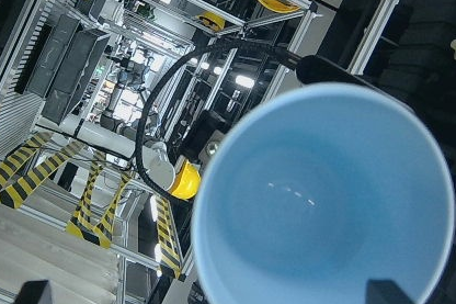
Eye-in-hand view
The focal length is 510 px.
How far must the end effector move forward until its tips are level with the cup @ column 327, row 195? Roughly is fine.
5 centimetres
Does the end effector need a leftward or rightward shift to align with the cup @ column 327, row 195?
Right
